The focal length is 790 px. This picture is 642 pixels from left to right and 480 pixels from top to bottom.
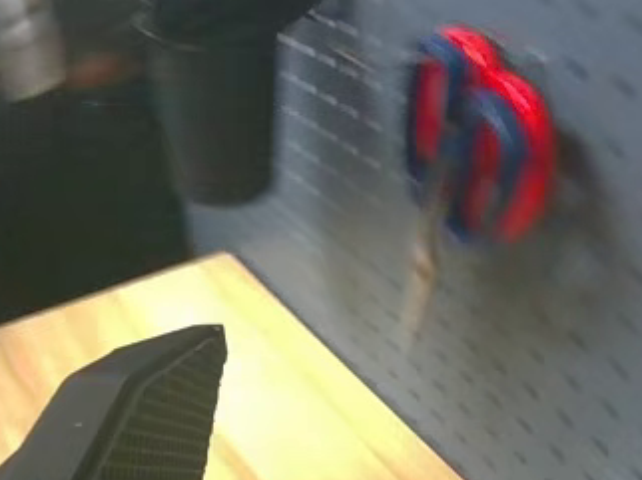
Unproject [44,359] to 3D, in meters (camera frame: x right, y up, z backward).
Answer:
(-0.199, -0.088, -0.593)

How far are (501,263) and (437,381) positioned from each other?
0.115 meters

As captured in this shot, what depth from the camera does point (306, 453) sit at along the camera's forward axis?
1.608ft

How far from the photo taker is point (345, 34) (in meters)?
0.414

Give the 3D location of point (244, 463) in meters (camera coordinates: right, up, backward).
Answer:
(-0.047, -0.138, -0.488)

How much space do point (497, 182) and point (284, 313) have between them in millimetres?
336

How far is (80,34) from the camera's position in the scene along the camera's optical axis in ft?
0.946

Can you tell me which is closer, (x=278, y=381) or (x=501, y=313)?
(x=501, y=313)

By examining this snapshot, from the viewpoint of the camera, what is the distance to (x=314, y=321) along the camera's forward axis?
0.582m

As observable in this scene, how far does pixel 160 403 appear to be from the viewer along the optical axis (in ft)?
0.273

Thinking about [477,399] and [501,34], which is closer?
[501,34]

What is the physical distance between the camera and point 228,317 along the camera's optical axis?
0.624 metres

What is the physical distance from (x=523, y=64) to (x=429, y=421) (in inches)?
9.59

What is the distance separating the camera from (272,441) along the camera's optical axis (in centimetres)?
50.2

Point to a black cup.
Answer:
(220, 94)

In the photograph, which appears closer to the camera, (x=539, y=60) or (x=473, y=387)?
(x=539, y=60)

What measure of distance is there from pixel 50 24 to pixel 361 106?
0.182 m

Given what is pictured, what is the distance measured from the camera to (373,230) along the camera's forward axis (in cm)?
45.5
